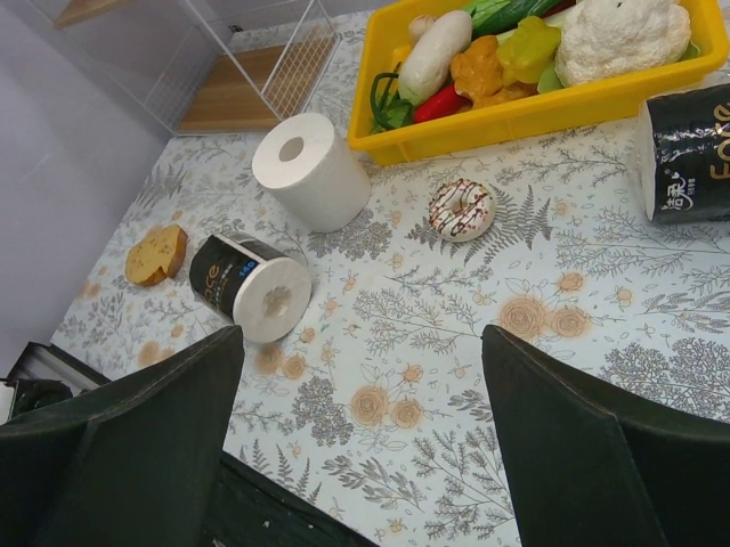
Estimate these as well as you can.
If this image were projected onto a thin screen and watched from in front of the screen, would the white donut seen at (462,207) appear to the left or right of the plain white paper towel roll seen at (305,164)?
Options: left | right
right
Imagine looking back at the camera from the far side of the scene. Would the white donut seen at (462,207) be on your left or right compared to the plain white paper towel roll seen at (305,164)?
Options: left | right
left
